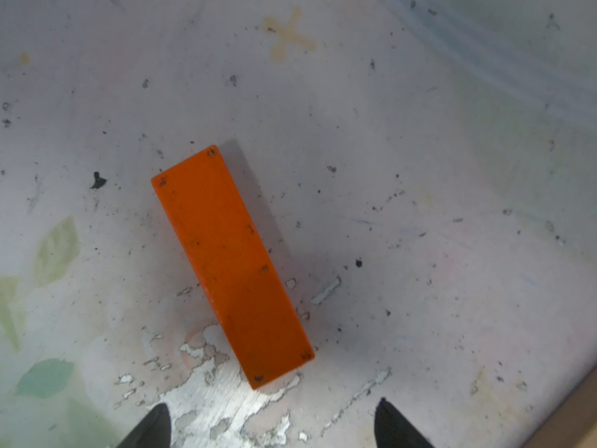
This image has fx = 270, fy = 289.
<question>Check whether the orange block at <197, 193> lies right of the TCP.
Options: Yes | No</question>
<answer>No</answer>
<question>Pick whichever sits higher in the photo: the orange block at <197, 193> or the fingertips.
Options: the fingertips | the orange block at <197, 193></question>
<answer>the orange block at <197, 193></answer>
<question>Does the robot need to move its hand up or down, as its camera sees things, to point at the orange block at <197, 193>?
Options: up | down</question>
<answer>up</answer>
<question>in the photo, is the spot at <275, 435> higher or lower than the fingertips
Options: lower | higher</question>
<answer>lower</answer>
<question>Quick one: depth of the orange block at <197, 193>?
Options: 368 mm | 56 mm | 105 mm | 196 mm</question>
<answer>105 mm</answer>
